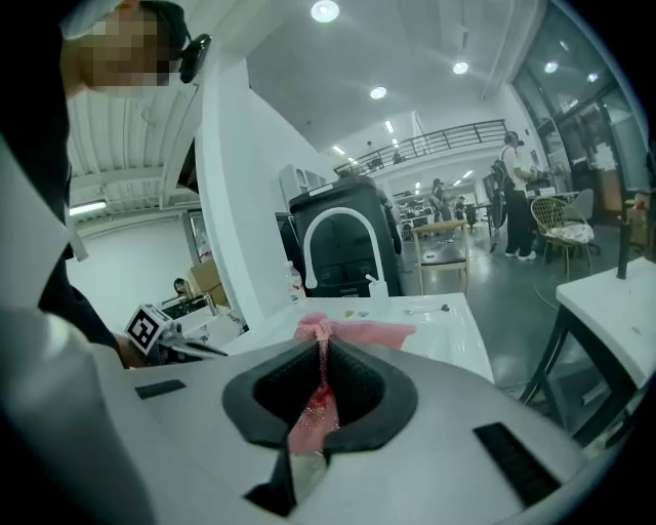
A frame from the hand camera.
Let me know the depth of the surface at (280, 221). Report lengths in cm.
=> 121.9cm
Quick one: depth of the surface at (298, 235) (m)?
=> 0.967m
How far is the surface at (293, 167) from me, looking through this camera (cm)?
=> 203.8cm
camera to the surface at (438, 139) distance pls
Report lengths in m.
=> 4.022m
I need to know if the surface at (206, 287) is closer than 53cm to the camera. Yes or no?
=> No
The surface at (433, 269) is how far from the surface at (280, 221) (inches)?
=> 49.2in
